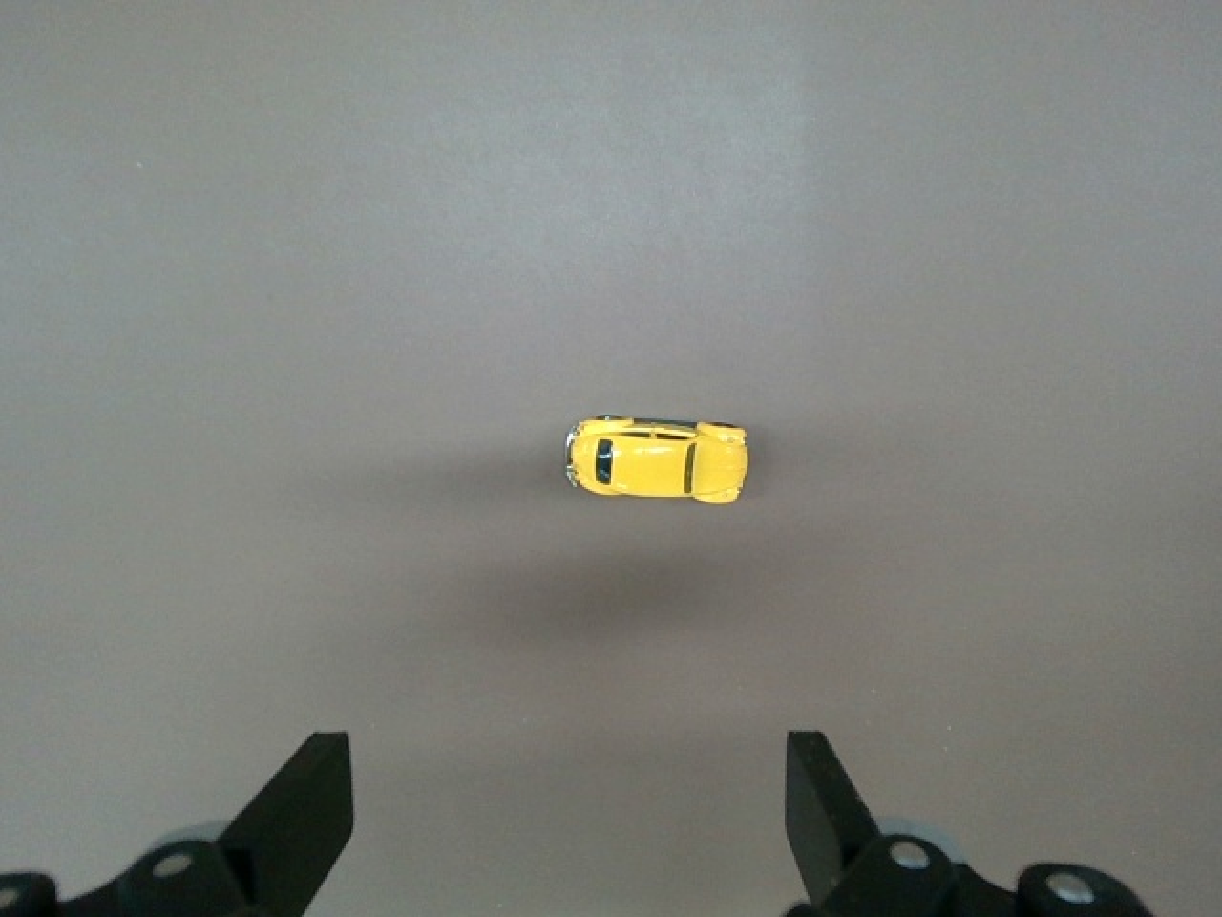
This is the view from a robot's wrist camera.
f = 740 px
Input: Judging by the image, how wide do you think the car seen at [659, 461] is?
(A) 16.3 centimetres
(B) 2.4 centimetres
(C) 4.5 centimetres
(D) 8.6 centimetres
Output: C
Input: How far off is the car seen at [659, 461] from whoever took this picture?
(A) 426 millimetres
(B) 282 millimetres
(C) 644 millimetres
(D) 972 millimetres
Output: A
